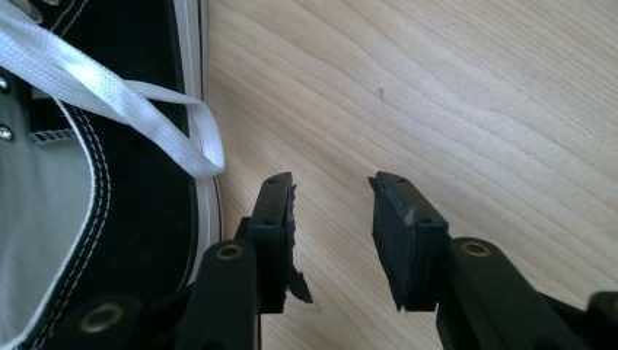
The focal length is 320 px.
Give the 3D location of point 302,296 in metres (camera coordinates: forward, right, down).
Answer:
(0.148, -0.003, 0.057)

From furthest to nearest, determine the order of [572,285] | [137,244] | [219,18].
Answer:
[219,18] → [572,285] → [137,244]

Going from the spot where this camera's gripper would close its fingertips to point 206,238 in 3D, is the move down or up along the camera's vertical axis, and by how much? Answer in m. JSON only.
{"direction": "down", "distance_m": 0.020}

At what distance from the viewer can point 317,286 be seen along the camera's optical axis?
152mm

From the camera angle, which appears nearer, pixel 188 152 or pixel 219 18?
pixel 188 152

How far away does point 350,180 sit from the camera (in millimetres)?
153

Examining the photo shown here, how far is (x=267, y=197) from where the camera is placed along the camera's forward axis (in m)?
0.09

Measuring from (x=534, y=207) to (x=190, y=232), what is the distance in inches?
5.93

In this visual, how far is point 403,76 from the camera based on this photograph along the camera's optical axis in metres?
0.15

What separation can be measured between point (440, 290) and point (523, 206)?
98 millimetres

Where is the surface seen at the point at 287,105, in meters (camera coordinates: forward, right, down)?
(0.159, -0.010, -0.035)

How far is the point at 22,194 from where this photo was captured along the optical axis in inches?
4.78

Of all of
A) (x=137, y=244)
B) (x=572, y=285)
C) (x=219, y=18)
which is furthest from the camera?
(x=219, y=18)

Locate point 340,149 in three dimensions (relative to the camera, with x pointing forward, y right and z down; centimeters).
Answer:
(15.5, 1.6, -1.2)

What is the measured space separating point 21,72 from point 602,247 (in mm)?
221

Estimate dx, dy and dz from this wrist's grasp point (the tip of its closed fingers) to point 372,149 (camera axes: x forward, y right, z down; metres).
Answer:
(0.041, 0.022, -0.019)

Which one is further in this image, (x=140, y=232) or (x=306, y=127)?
(x=306, y=127)

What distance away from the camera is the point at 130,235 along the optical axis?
0.10m

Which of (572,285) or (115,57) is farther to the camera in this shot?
(572,285)

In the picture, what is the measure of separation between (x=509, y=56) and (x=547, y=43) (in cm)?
1.8

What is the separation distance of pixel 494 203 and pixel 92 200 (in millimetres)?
160

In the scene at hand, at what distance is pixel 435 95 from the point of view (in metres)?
0.15

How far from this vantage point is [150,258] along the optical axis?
11.1 centimetres

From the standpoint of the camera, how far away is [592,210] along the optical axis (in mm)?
140

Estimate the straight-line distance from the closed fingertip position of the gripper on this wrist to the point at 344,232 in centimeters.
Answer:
4.6

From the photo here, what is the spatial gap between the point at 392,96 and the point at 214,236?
0.347ft

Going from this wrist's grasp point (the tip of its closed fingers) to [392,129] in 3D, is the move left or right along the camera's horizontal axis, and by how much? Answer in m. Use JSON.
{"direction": "right", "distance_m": 0.032}
